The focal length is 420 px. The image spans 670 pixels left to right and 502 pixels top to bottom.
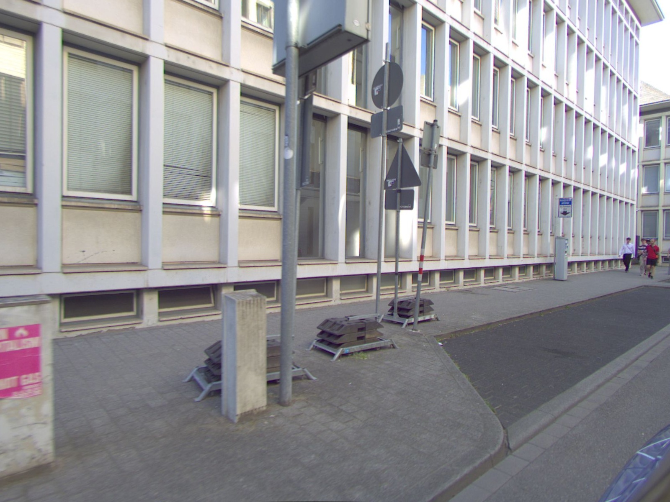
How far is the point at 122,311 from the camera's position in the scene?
5.98 meters

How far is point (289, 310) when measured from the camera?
7738 mm

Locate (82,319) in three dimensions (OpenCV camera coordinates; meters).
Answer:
(-3.48, 0.91, 5.59)

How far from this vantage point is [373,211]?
31.8 ft

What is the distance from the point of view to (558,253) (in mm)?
16713

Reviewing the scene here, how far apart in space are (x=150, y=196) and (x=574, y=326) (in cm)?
769

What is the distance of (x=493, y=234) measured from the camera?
14222 millimetres

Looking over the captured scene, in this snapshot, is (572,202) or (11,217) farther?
(572,202)

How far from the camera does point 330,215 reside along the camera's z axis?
29.0ft

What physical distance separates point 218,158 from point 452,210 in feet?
25.3

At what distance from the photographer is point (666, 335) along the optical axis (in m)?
7.59

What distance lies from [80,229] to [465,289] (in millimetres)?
9649

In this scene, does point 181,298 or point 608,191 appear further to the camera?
point 608,191

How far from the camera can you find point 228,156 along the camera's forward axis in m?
6.86

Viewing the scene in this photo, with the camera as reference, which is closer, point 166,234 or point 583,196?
point 166,234

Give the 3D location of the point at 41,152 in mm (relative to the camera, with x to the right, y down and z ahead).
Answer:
(-3670, -1193, 5027)

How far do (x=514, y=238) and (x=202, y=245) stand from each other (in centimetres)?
1189

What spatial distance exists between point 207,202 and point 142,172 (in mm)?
1158

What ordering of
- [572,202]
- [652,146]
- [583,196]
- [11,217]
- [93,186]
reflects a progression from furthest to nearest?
[652,146], [583,196], [572,202], [93,186], [11,217]

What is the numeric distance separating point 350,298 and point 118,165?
206 inches

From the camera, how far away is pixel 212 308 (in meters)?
6.96

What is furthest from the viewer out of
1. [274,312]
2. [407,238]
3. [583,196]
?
[583,196]

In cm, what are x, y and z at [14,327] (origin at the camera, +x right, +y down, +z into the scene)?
(-405, 93, 507)
